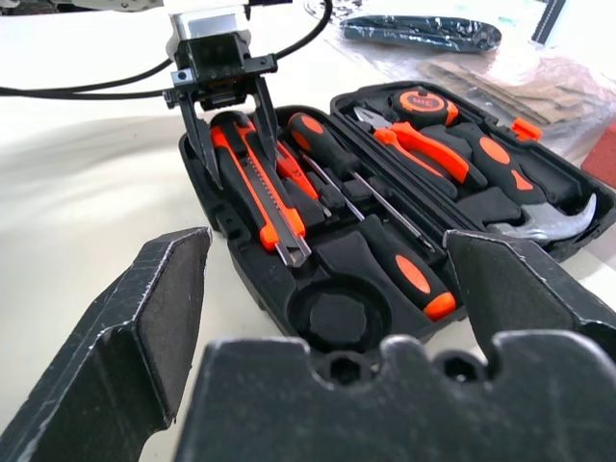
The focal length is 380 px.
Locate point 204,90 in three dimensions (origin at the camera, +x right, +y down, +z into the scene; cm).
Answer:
(-7.0, -9.7, 27.3)

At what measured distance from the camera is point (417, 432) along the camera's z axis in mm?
40

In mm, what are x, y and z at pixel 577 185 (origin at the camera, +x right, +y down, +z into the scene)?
(228, -34, 315)

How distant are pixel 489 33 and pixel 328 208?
1.403 ft

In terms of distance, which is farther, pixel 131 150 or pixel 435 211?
pixel 131 150

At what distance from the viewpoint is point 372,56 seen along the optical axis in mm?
558

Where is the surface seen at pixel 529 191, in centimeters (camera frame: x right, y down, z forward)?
(17.8, -2.8, 29.7)

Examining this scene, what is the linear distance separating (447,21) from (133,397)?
61.1 cm

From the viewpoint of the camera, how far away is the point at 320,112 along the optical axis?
357 millimetres

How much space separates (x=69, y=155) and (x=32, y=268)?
0.418 ft

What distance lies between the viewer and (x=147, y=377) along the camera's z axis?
6.2cm

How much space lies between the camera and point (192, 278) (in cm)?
8.6

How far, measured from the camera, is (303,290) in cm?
22.1

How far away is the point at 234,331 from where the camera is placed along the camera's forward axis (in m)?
0.223

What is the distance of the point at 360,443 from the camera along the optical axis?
0.132ft

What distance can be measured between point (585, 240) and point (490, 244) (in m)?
0.233

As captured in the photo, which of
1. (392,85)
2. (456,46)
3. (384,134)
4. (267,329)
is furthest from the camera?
(456,46)

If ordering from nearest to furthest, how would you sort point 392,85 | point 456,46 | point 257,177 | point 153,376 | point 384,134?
1. point 153,376
2. point 257,177
3. point 384,134
4. point 392,85
5. point 456,46

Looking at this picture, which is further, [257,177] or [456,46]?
[456,46]

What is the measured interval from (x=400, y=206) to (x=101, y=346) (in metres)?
0.252

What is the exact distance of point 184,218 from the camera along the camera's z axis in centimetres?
28.4

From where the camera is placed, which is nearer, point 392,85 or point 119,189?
point 119,189
